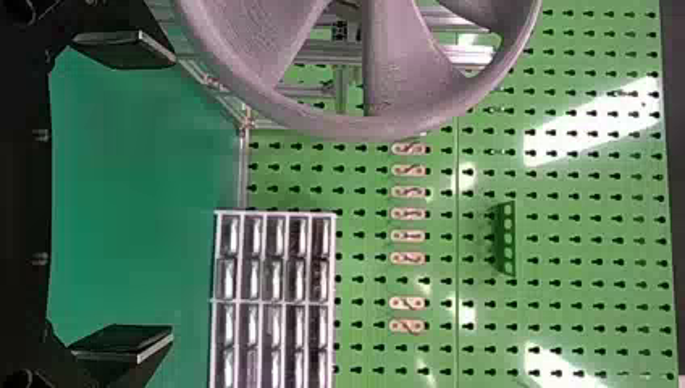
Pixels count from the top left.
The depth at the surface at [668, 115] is 90.2 cm.
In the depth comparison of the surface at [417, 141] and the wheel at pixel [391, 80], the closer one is the wheel at pixel [391, 80].
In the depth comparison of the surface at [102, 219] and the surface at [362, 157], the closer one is the surface at [102, 219].
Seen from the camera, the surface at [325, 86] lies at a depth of 55.4 cm.
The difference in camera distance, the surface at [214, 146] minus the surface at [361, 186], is -16.0 cm.
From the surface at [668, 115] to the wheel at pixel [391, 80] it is 103.6 cm.
